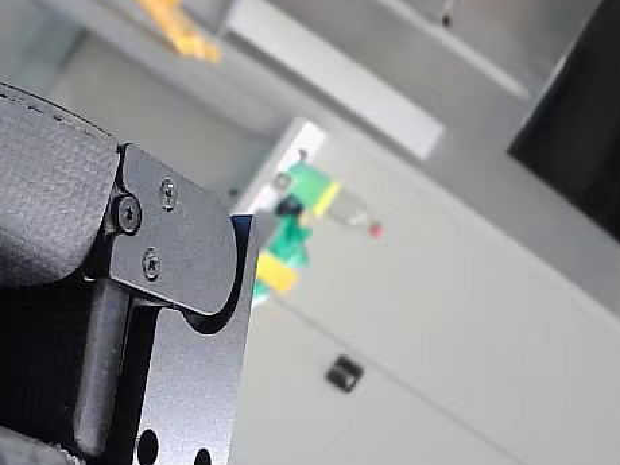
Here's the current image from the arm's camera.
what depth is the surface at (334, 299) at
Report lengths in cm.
Around 192.7 cm.
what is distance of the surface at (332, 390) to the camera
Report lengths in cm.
It's roughly 192.7 cm from the lens.
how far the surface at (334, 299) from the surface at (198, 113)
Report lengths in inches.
Looks like 22.0 in.
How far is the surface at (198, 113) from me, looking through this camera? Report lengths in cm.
Close to 152.9 cm.
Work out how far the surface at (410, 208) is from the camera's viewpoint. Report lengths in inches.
Looks like 75.9 in.
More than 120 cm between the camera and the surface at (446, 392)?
Yep
